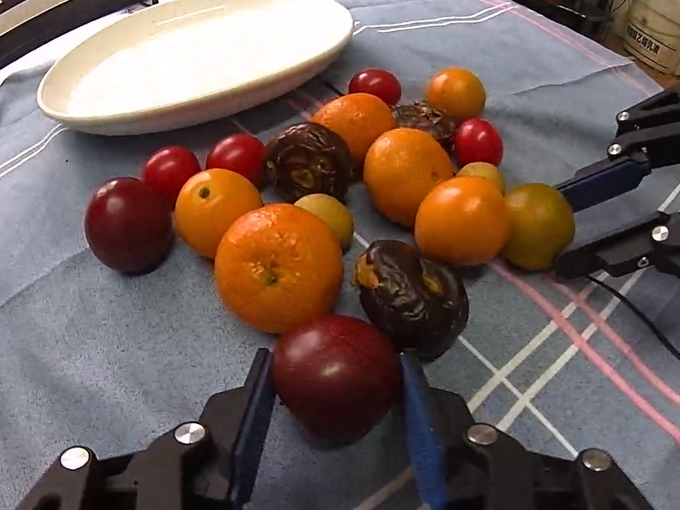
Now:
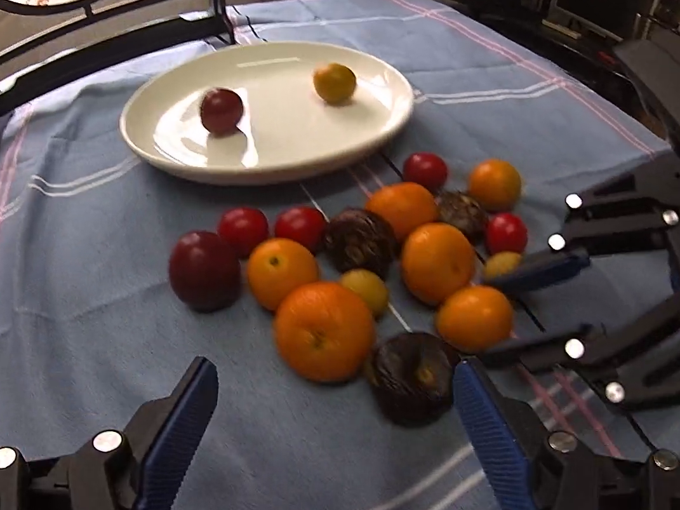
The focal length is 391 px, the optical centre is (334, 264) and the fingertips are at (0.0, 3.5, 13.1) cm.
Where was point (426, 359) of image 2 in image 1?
[427, 269]
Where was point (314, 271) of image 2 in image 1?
[257, 201]
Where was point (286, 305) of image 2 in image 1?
[226, 238]
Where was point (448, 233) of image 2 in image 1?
[416, 135]
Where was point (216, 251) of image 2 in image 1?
[138, 200]
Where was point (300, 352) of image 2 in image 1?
[248, 293]
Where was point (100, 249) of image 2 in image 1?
[21, 230]
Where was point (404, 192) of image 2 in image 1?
[354, 100]
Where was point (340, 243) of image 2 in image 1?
[284, 168]
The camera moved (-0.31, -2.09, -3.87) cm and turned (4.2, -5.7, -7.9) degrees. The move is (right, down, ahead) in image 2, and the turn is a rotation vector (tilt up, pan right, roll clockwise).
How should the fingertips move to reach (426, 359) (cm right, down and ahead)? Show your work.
In image 1: (427, 269)
Lens distortion: too large to triangulate
Depth ≈ 16.6 cm
Right of the camera ≈ 4.1 cm
Down from the camera ≈ 4.2 cm
From the fingertips = (right, down, depth) - fingertips = (4.1, 4.2, 16.6) - (0.0, 3.5, 13.1) = (4.1, 0.7, 3.5) cm
Would the fingertips close on that exact spot? no
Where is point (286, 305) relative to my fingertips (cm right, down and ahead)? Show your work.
In image 1: (226, 238)
Lens distortion: small
With the camera's turn undone = (226, 238) rotated by (-4.2, 5.7, 7.9) degrees = (270, 255)
Parallax in y = 255 - 305 = -50 px
Pixels from centre = 255 - 264 = -9 px
Depth = (focal length × move down - pixels from centre × move ahead) / parallax = (391 × (-2.09) - (-9) × (-3.87)) / (-50) = (-817.19 - 34.83) / (-50) = -852.02 / (-50) = 17.0 cm
Right of the camera = (x - centre x) × depth / focal length = (286 - 334) × 17.0 / 391 = -2.1 cm
Down from the camera = (y - centre y) × depth / focal length = (305 - 264) × 17.0 / 391 = 1.8 cm
From the fingertips = (right, down, depth) - fingertips = (-2.1, 1.8, 17.0) - (0.0, 3.5, 13.1) = (-2.1, -1.7, 3.9) cm
Would the fingertips close on that exact spot? no
